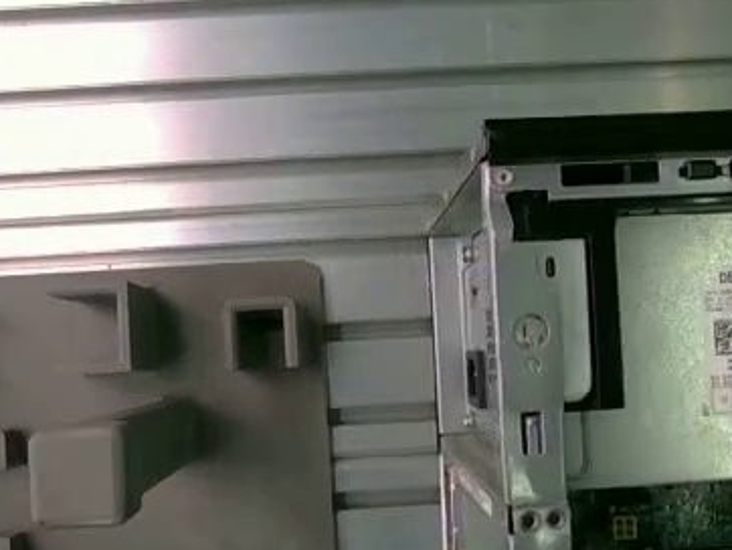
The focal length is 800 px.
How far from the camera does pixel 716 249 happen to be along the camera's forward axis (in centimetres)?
22.6

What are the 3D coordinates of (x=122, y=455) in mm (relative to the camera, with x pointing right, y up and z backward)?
(-71, -53, -231)

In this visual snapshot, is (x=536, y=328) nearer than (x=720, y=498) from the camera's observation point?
Yes

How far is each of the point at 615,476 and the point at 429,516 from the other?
0.17 meters

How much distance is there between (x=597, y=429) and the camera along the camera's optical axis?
220 mm

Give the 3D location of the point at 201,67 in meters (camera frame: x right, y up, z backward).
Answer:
(-0.079, 0.099, -0.388)

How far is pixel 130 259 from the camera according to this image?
0.38 metres

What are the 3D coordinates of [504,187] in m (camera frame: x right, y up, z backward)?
(0.037, 0.023, -0.217)

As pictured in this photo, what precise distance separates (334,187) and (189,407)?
124mm

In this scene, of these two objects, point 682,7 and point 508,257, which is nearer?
point 508,257

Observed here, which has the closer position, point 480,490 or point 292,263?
point 480,490

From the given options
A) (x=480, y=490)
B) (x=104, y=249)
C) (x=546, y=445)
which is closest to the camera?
(x=546, y=445)

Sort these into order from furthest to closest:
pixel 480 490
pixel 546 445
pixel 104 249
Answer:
1. pixel 104 249
2. pixel 480 490
3. pixel 546 445

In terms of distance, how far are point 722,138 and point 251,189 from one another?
0.22m

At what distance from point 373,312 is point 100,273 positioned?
0.421ft

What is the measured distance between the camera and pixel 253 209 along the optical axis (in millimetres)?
383

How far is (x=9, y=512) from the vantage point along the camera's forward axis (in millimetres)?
360

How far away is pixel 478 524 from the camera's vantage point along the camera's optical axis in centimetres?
25.4

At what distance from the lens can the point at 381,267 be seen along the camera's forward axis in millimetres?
381

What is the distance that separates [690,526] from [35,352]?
1.019 feet

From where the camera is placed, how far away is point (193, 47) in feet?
1.28

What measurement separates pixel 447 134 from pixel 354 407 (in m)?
0.14

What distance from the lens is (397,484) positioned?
37.3cm
